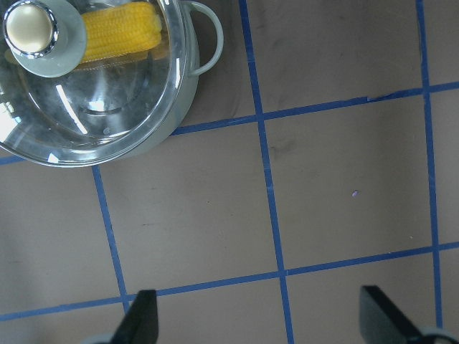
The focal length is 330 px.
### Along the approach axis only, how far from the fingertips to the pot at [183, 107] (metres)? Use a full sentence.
Along the tool axis, the pot at [183, 107] sits beyond the tool tip by 0.261 m.

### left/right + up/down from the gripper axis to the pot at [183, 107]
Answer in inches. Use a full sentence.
In the gripper frame, pointing the fingers straight at the pot at [183, 107] calls for a shift of 2.8 in left and 4.5 in up.

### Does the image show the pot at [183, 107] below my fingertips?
No.

